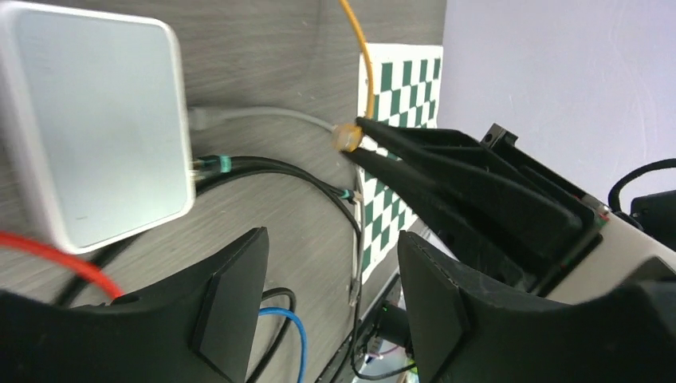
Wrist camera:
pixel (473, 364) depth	0.068 metres.
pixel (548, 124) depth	0.629 metres.
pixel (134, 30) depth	0.155 metres.
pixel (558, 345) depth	0.047 metres.
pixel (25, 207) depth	0.153 metres.
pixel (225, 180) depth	0.245 metres.
